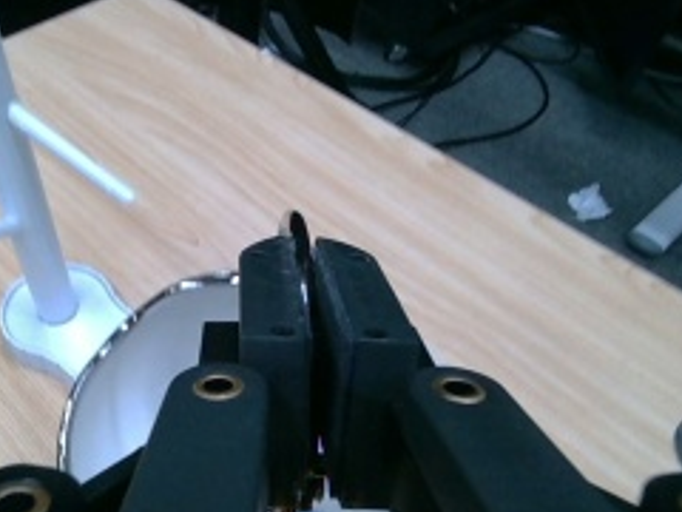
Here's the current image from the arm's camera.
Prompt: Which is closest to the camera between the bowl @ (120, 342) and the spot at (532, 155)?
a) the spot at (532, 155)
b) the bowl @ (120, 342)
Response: b)

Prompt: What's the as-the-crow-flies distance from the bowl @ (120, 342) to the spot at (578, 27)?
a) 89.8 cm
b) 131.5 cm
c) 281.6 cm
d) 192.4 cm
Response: d)

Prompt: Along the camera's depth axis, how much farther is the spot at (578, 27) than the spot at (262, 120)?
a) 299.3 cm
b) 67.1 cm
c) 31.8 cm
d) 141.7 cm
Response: d)

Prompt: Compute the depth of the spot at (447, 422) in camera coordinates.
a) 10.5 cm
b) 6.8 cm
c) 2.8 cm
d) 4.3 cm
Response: b)

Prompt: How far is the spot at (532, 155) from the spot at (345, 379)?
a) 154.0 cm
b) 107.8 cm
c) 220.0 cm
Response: a)

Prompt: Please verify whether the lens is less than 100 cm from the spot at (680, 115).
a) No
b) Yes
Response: a)

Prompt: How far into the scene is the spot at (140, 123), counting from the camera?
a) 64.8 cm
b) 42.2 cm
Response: b)

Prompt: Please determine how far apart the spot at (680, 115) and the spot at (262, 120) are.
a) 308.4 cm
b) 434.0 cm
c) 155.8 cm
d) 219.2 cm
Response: c)

